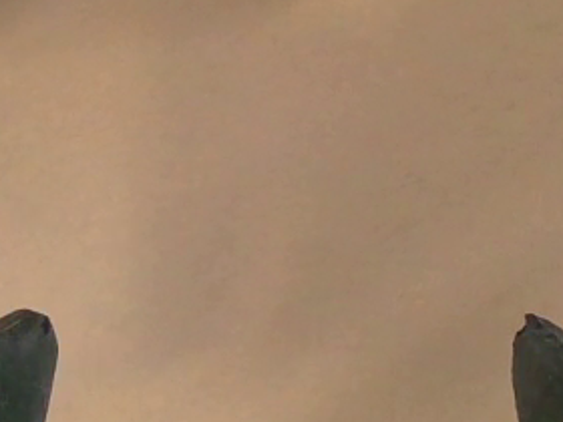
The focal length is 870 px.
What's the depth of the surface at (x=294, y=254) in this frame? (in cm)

Approx. 25 cm.

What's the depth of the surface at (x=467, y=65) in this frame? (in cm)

Approx. 23 cm.

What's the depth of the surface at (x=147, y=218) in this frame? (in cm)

Approx. 23 cm.

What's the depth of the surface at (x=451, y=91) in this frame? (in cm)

Approx. 24 cm.

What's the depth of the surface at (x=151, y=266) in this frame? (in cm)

Approx. 24 cm.

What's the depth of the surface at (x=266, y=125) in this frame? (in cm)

Approx. 23 cm.

